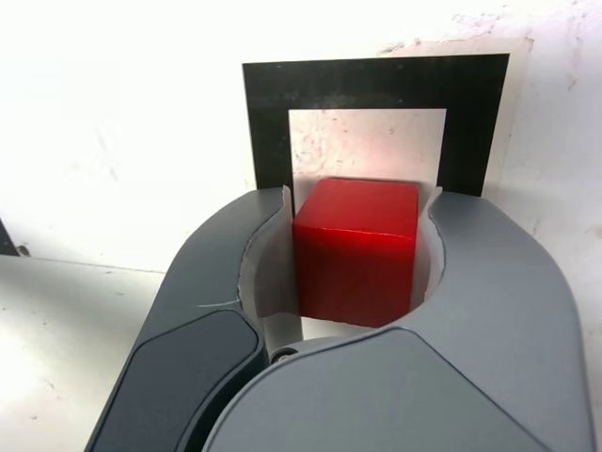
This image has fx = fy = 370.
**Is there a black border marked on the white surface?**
Yes, a black border is marked on the white surface.

**Calculate the distance from the surface at 146,216 to the red cube at pixel 356,250. Give it in centimetres.**
12.5 centimetres

**what is distance between the surface at 186,111 and the surface at 373,284
Give it in centimetres.**
10.9 centimetres

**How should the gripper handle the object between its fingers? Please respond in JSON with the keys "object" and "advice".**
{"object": "red cube", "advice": "Align the fingers with two opposite side faces, close them gently and evenly, and confirm a secure hold before lifting."}

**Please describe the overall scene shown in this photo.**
The photo looks past the grey fingers of a gripper towards a white, somewhat marked surface. A red cube sits between the fingers, and a black square border is visible behind it.

